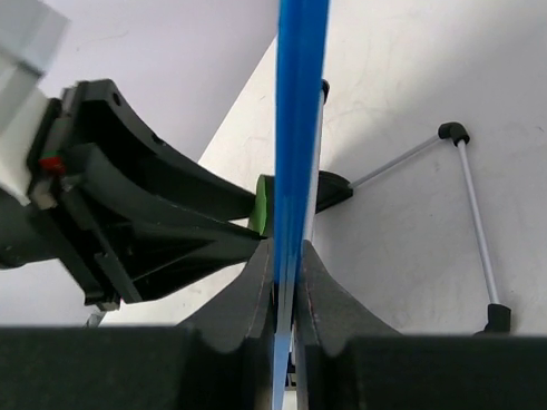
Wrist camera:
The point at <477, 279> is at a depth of 23.7 cm.
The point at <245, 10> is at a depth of 72.7 cm.
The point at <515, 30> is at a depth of 29.9 cm.
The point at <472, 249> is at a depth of 24.7 cm.
